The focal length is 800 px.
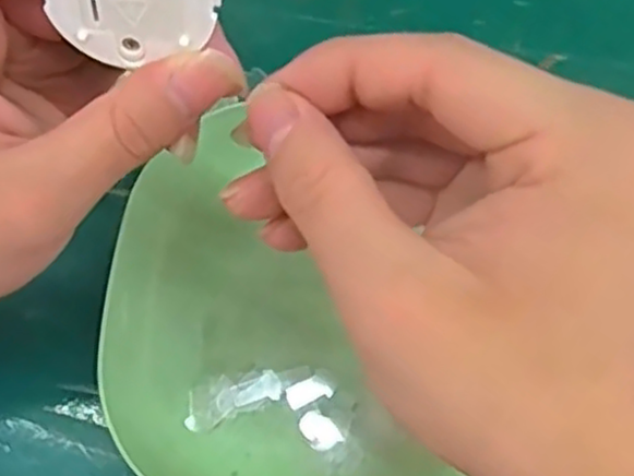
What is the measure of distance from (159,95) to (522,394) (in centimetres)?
10.1

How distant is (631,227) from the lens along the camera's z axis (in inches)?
6.14

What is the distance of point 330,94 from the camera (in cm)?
18.0

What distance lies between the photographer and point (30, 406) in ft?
0.91

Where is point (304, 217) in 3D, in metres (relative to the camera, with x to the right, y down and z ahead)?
(-0.003, -0.004, 0.166)

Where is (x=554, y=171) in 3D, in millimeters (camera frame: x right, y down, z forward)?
(44, -13, 155)

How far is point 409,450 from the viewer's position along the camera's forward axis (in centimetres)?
26.6

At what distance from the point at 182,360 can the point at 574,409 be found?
144 mm

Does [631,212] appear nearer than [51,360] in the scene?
Yes

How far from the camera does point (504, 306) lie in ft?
0.51

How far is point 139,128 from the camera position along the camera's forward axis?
182 mm

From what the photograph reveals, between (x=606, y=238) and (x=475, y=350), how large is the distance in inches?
1.28

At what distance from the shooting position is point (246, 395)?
0.886 ft

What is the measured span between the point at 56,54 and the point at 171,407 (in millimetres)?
121

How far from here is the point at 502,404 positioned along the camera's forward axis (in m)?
0.16

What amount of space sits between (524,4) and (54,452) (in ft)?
0.82

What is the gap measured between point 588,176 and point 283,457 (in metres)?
0.15

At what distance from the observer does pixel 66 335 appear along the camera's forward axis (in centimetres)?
28.3

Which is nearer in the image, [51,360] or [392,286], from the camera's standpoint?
[392,286]

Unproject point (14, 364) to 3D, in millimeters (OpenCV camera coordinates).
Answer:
(-109, 46, 280)
